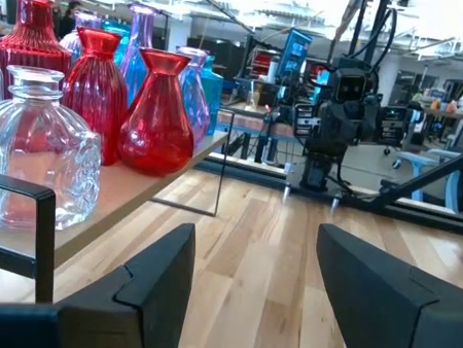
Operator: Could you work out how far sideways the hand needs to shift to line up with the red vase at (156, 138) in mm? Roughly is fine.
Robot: Left by 72 millimeters.
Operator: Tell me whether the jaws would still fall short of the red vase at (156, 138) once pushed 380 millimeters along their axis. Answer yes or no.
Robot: No.
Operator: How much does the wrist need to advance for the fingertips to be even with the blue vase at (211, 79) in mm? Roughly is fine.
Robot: ~384 millimeters.
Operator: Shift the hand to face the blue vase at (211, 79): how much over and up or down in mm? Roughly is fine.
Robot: Left by 38 millimeters / up by 30 millimeters.
